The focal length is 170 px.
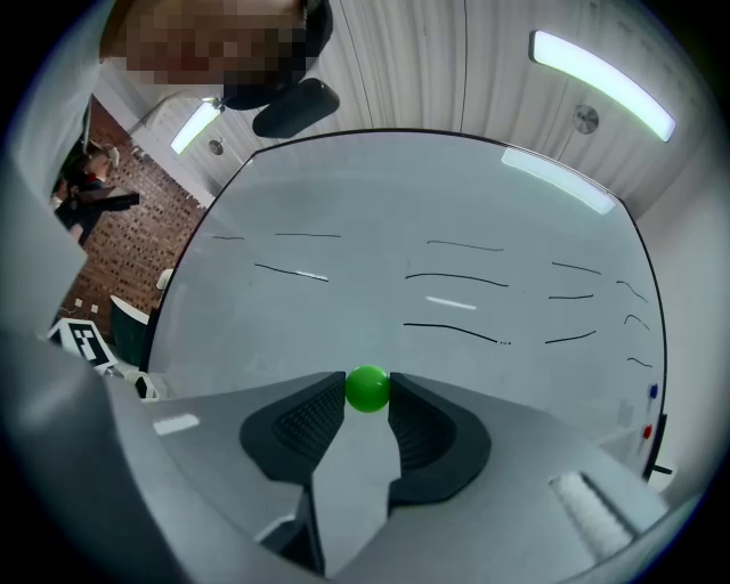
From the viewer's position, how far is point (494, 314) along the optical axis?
15.6 cm

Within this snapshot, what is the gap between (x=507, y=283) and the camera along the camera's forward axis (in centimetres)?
16.4

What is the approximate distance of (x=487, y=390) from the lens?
0.131 m

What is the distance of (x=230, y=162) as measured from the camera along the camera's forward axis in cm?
163.1

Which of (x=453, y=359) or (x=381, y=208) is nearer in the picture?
(x=453, y=359)

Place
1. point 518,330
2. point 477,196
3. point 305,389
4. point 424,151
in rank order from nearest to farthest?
point 305,389 < point 518,330 < point 477,196 < point 424,151

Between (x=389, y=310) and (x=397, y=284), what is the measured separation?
0.031m

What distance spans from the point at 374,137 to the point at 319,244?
319 mm

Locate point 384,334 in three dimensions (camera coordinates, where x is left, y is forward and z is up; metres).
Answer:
(-0.019, 0.170, -0.046)

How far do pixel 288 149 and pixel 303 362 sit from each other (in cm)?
53.3

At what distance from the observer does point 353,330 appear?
0.178m

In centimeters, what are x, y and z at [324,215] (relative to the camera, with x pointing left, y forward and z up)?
(6.4, 24.6, 11.3)

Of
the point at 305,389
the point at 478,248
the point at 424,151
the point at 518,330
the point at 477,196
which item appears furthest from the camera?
the point at 424,151

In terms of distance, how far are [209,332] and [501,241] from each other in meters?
0.440

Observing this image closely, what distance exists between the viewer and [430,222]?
0.689 feet

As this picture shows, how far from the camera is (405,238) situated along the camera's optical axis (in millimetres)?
207

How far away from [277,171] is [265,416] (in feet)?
1.532

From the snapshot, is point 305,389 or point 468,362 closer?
point 305,389

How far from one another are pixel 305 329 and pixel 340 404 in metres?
0.107

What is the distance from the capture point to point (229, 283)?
236 millimetres

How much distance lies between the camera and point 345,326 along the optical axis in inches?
7.09

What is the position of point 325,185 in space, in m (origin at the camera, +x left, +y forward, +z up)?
(0.072, 0.276, 0.185)

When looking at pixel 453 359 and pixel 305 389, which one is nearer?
pixel 305 389
